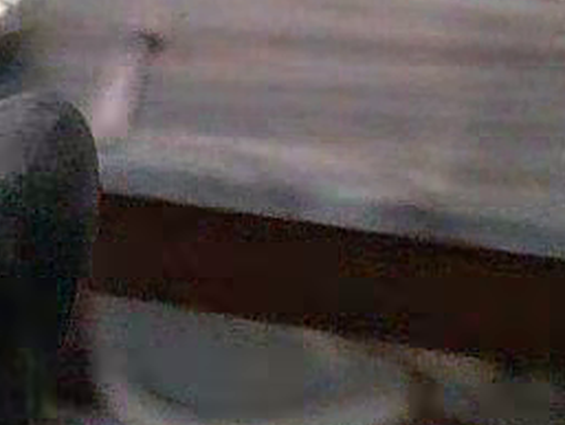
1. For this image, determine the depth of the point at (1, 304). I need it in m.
0.071
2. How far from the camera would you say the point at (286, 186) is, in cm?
36.7
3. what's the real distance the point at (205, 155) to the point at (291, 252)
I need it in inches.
2.2
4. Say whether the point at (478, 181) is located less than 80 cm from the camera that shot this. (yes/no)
yes
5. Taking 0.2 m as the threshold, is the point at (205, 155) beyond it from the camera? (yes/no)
yes
